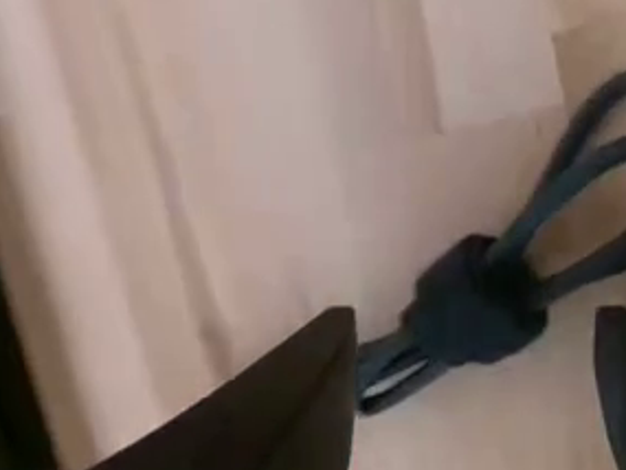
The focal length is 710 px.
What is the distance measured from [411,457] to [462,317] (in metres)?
0.041

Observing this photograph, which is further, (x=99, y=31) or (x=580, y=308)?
(x=99, y=31)

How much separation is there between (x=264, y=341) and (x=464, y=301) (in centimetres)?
5.5

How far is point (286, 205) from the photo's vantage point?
146 mm

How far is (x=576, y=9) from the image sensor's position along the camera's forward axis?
109mm

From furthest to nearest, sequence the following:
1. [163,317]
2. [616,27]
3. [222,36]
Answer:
[163,317] → [222,36] → [616,27]

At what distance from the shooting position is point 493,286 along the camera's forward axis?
0.117 meters

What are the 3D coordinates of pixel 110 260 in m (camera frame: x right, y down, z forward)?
(-0.046, 0.006, 0.175)

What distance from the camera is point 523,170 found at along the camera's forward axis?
11.9 centimetres

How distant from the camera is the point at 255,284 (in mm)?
155

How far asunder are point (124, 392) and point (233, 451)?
4.98 inches

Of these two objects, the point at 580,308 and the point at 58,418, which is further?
the point at 58,418

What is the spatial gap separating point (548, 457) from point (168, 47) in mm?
112

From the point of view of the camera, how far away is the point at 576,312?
4.73 inches

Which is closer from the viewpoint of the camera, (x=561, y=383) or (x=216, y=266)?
(x=561, y=383)

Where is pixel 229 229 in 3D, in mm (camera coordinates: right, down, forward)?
(-17, -1, 155)

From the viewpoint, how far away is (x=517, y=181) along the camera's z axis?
0.120m

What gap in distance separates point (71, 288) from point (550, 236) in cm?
11.9

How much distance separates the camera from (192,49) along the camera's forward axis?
0.490 feet

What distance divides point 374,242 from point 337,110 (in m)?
0.026

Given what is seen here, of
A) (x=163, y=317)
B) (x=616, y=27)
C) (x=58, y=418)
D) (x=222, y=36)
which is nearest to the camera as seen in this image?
(x=616, y=27)

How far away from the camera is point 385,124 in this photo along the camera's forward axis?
131mm

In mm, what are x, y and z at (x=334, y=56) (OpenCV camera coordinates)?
(4, -33, 133)
